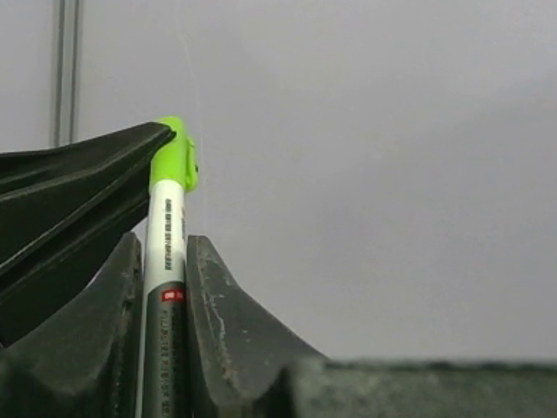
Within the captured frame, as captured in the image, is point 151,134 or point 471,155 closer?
point 151,134

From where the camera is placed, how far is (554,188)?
695 millimetres

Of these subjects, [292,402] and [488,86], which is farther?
[488,86]

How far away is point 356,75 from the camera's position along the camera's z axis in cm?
73.1

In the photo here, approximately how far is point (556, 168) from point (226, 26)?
400mm

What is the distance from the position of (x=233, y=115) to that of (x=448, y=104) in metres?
0.253

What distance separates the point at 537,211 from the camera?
70.5 cm

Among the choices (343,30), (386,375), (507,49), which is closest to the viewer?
(386,375)

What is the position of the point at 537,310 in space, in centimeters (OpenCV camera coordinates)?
(27.1, 10.8, 72.7)

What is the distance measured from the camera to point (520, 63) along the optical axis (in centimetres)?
67.8

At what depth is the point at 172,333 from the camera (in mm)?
118

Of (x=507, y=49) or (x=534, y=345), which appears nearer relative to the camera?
(x=507, y=49)

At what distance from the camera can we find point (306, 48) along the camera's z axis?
743 millimetres

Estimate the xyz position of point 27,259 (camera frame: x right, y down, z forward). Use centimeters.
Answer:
(-7.2, 1.5, 17.2)

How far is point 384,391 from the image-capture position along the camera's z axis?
35 mm

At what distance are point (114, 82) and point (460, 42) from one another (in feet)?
1.450

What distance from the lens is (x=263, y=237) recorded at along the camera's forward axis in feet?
2.658

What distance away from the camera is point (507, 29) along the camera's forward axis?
675 millimetres

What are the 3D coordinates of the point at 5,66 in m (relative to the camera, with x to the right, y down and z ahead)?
(-0.350, -0.182, 0.743)

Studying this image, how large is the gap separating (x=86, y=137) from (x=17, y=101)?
0.390ft

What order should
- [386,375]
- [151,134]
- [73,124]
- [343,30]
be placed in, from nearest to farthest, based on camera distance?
1. [386,375]
2. [151,134]
3. [343,30]
4. [73,124]

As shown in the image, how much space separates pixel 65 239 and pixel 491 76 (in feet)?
1.976
